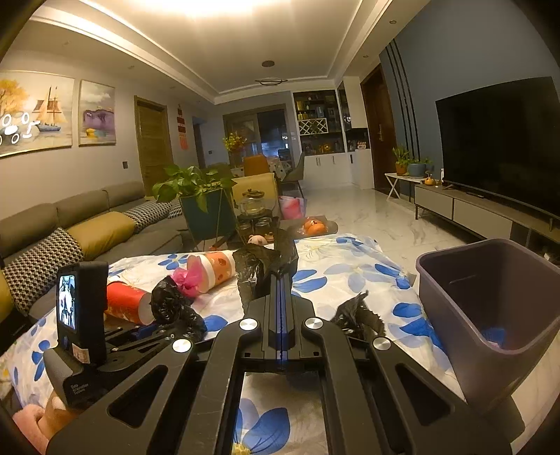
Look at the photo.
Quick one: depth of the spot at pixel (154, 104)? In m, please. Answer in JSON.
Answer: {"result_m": 2.618}
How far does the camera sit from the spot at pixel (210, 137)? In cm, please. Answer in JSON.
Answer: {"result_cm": 478.1}
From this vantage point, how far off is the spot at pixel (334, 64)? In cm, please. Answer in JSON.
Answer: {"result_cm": 323.5}
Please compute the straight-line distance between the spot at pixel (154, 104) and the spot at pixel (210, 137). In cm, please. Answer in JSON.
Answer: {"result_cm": 220.0}
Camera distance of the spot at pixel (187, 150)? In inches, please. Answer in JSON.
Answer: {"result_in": 149.6}
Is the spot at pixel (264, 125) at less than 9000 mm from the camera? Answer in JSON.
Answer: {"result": true}
